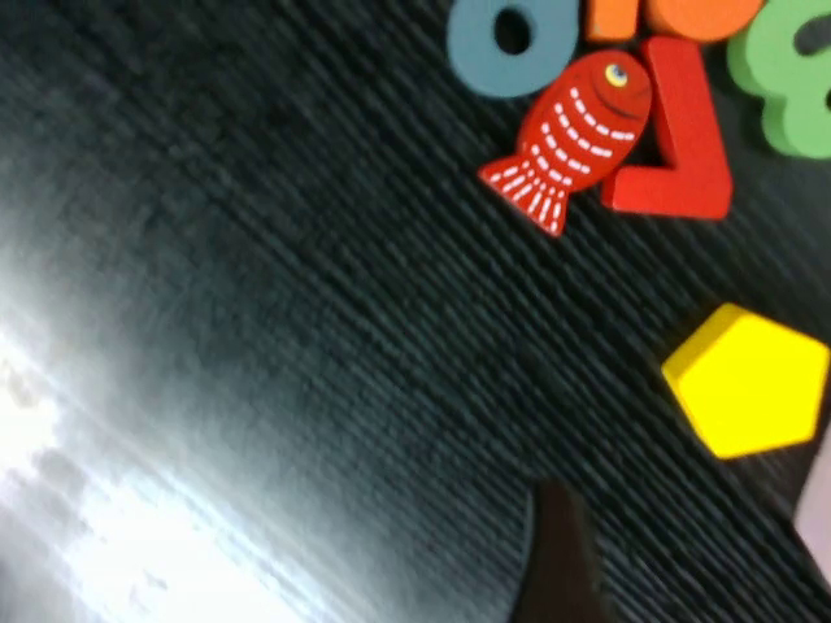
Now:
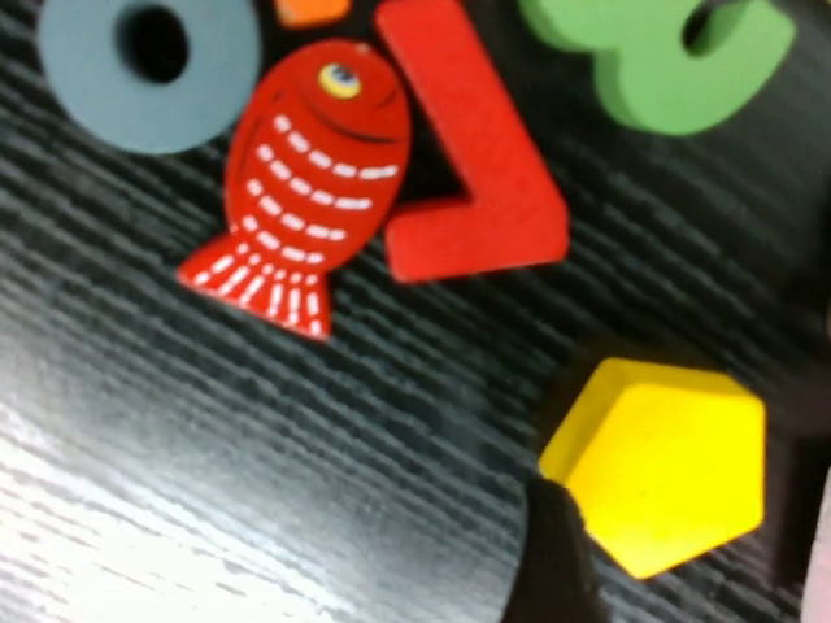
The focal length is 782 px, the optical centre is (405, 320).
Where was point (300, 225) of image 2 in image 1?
[564, 157]
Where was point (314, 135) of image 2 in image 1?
[590, 104]
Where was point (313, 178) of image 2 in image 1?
[582, 130]
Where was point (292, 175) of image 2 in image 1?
[569, 125]
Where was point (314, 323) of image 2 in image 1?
[554, 224]
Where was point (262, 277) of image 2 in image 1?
[532, 185]
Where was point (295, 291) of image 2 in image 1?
[548, 199]
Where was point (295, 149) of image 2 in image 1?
[576, 110]
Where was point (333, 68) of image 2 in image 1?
[613, 67]
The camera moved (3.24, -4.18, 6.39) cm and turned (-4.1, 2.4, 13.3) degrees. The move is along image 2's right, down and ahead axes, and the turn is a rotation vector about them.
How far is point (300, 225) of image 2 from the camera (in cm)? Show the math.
Same point in image 1: (564, 157)
Lens distortion: small
With the camera's turn undone = (564, 157) rotated by (4.1, -2.4, -13.3) degrees = (484, 70)
Shift in x = 484 − 300 = 184 px
Pixels from centre = 484 − 405 = 79 px
Depth = (focal length × move right − pixels from centre × move ahead) ÷ shift = (782 × 3.24 − 79 × 6.39) ÷ 184 = (2533.68 − 504.81) ÷ 184 = 2028.87 ÷ 184 = 11.0 cm
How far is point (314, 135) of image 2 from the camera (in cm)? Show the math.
Same point in image 1: (590, 104)
Lens distortion: small
With the camera's turn undone = (590, 104) rotated by (4.1, -2.4, -13.3) degrees = (498, 11)
Shift in x = 498 − 314 = 184 px
Pixels from centre = 498 − 405 = 93 px
Depth = (focal length × move right − pixels from centre × move ahead) ÷ shift = (782 × 3.24 − 93 × 6.39) ÷ 184 = (2533.68 − 594.27) ÷ 184 = 1939.41 ÷ 184 = 10.5 cm
